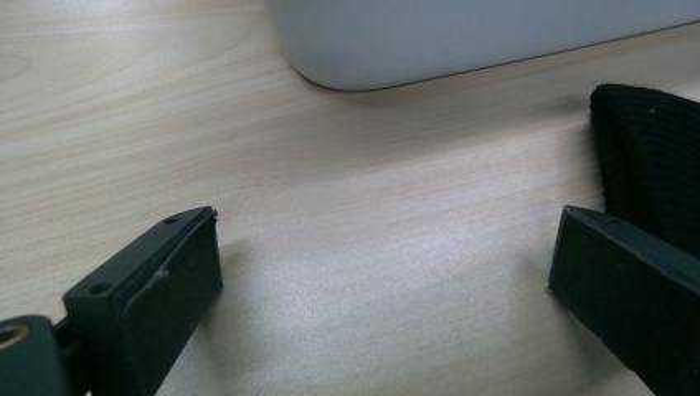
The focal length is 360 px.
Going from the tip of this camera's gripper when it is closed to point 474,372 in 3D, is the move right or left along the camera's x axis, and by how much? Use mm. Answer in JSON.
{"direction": "right", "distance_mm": 20}

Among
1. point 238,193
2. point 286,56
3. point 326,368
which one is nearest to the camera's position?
point 326,368

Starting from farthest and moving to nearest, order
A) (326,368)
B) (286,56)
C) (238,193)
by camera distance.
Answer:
(286,56), (238,193), (326,368)

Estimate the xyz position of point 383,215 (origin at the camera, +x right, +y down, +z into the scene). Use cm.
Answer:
(1.0, 0.5, 10.6)

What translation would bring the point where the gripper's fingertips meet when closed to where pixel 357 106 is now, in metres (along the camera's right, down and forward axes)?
(-0.008, -0.038, 0.013)

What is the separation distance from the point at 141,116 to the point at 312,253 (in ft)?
0.255

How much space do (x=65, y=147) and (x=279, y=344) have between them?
9.5 centimetres

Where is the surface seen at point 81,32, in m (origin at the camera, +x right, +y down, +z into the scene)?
(-0.106, -0.066, 0.141)

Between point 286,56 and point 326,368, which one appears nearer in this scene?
point 326,368

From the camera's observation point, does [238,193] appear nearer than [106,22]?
Yes

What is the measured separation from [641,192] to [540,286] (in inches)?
1.37

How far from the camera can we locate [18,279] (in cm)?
9.9

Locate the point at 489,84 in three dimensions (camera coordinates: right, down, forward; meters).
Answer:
(0.051, -0.041, 0.130)

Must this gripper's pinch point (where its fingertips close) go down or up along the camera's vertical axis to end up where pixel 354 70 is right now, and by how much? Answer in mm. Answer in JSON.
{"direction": "up", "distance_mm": 48}

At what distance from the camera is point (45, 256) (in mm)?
101

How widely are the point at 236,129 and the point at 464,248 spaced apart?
82 millimetres

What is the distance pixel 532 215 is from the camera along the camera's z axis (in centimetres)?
10.6

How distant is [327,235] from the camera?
0.340 ft

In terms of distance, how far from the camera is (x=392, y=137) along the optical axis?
11.9 centimetres

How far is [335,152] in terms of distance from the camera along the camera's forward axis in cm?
11.6

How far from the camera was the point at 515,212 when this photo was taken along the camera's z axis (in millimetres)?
106

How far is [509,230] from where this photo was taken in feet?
0.340

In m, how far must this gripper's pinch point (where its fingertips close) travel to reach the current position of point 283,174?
0.034

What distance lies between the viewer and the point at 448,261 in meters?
0.100

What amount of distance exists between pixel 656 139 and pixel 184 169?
136 millimetres

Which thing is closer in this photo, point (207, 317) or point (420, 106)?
point (207, 317)
